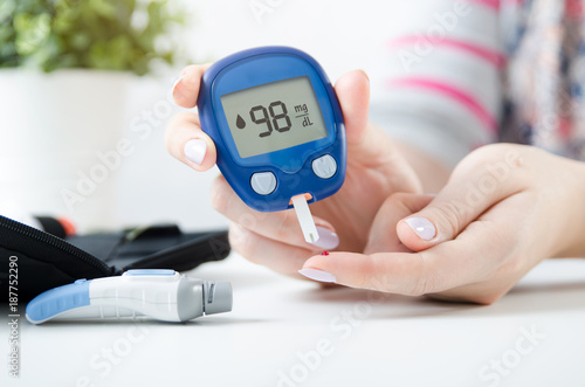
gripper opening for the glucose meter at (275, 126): 6.4 cm
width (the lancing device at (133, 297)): 2.1 cm
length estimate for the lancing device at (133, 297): 9.3 cm
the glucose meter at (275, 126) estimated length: 9.8 cm
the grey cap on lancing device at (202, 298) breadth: 1.6 cm
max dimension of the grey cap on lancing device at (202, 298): 2.5 cm
